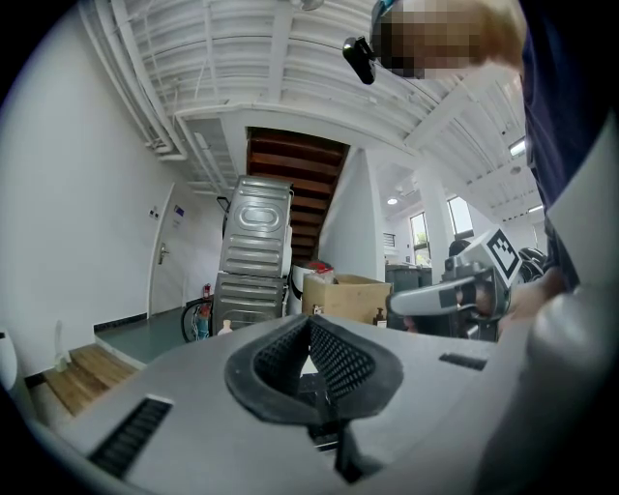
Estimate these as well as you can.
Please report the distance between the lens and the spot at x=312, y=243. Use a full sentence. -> In camera coordinates, the spot at x=312, y=243 has a depth of 286 cm.
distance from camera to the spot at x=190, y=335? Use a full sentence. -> The picture puts the spot at x=190, y=335 at a depth of 128 cm.
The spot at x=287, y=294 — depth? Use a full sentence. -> The distance between the camera and the spot at x=287, y=294 comes out to 112 cm.
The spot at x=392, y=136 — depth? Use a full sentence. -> The depth at the spot at x=392, y=136 is 138 cm.
